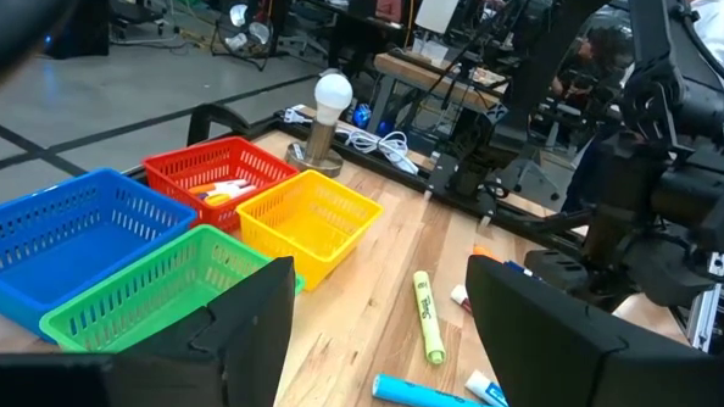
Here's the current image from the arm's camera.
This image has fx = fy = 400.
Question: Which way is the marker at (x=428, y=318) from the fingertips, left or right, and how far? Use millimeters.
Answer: 72 millimeters to the right

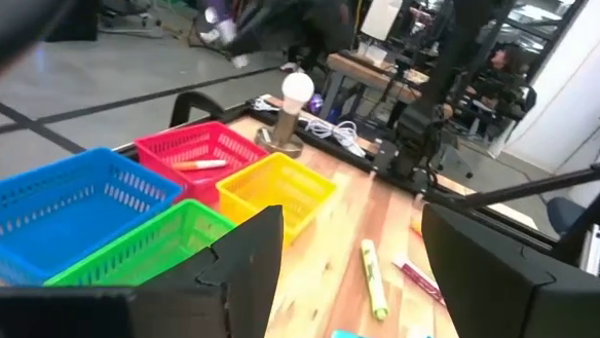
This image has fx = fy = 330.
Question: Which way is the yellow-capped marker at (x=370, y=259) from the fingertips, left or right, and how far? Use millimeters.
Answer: 49 millimeters to the right

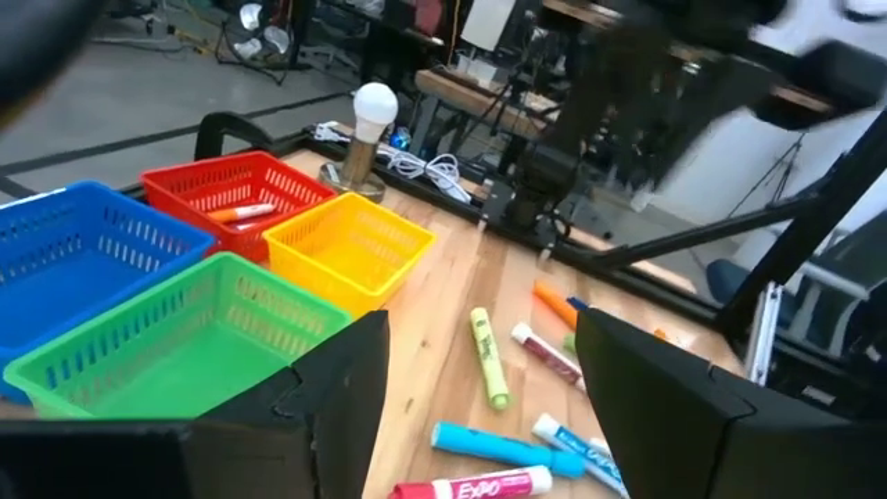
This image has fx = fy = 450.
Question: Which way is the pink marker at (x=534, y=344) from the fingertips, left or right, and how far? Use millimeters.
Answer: 80 millimeters to the right

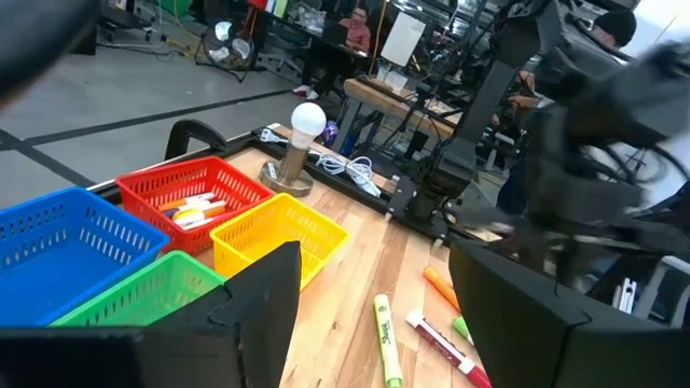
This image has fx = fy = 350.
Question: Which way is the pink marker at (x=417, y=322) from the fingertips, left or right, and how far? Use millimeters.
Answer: 78 millimeters to the right

